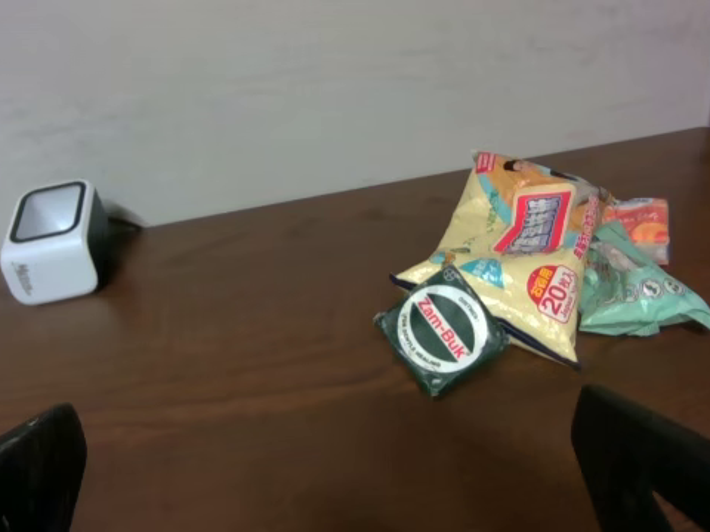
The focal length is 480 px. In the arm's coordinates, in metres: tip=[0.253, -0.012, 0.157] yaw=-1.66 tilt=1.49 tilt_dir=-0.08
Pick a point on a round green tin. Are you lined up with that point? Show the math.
Round green tin: pixel (443, 339)
Going straight down, the gripper lands: below the picture
Error right in the picture ≈ 0.060 m
Error up in the picture ≈ 0.179 m
Picture right, in the arm's axes = (cos(yaw), sin(yaw)) = (cos(-1.66), sin(-1.66)) = (-0.089, -0.996)
Picture up, in the arm's axes = (-sin(yaw), cos(yaw)) = (0.996, -0.089)
Move = error right × picture right + error up × picture up = 0.060 × (-0.089, -0.996) + 0.179 × (0.996, -0.089) = (0.173, -0.076) m
Target = tip + move = (0.253, -0.012) + (0.173, -0.076) = (0.426, -0.088) m
Distance to move = √(0.173² + (-0.076)²) = 0.189 m
Lined up (within 0.02 m)? 0.189 ≥ 0.02, so no
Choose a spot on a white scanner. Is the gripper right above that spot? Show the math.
White scanner: pixel (51, 241)
Going straight down, the gripper lands: below the picture
Error right in the picture ≈ -0.274 m
Error up in the picture ≈ 0.342 m
Picture right, in the arm's axes = (cos(yaw), sin(yaw)) = (cos(-1.66), sin(-1.66)) = (-0.089, -0.996)
Picture up, in the arm's axes = (-sin(yaw), cos(yaw)) = (0.996, -0.089)
Move = error right × picture right + error up × picture up = -0.274 × (-0.089, -0.996) + 0.342 × (0.996, -0.089) = (0.365, 0.242) m
Target = tip + move = (0.253, -0.012) + (0.365, 0.242) = (0.618, 0.230) m
Distance to move = √(0.365² + 0.242²) = 0.438 m
Lined up (within 0.02 m)? 0.438 ≥ 0.02, so no
